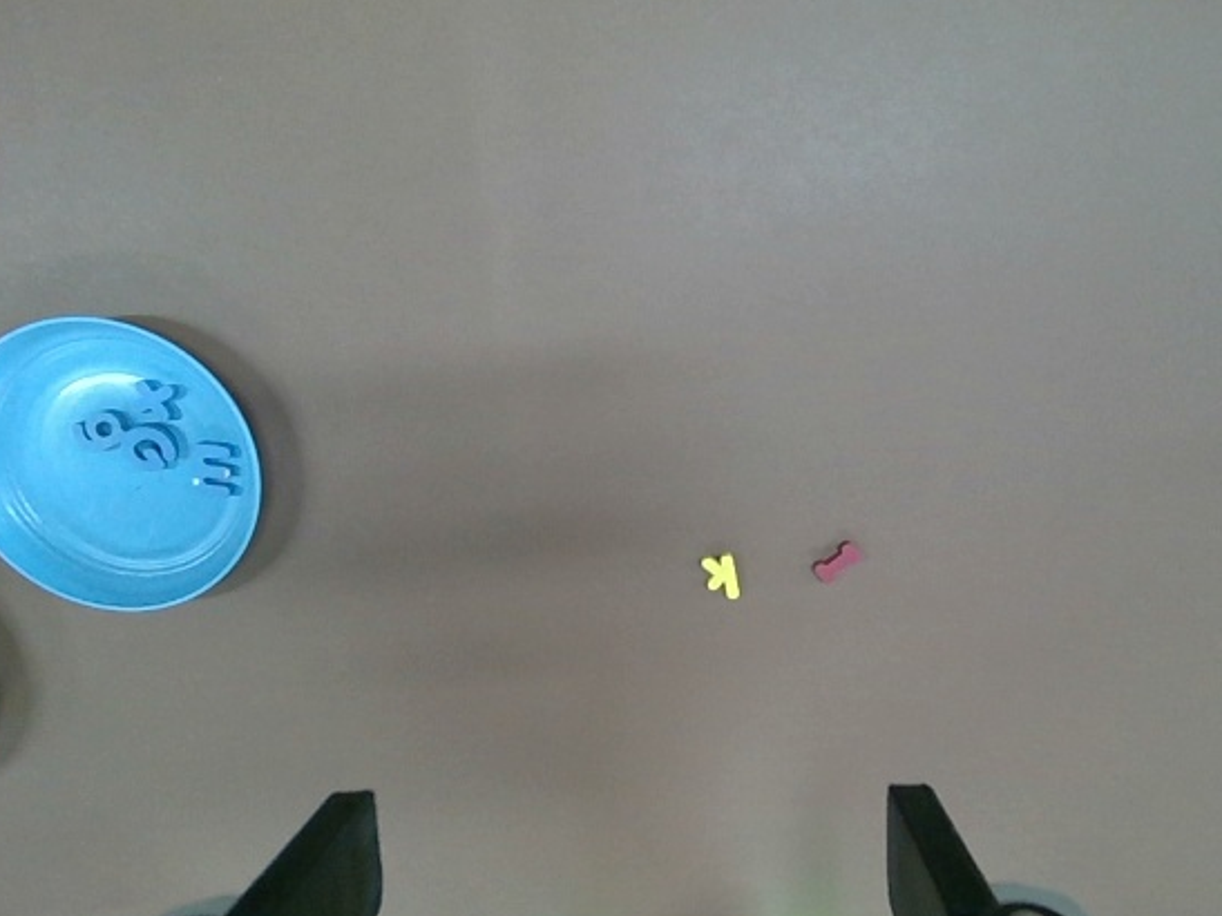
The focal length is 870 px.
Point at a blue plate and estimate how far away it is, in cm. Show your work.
Position in the image: (117, 490)
Endpoints: (116, 322), (116, 608)
Span in pixels = 608 − 322 = 286 px
Physical span ≈ 19.5 cm
Depth = focal length × physical span / span in pixels = 870 × 19.5 / 286 = 59.3 cm
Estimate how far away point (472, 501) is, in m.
0.60
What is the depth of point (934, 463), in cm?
59.7
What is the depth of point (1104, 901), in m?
0.70
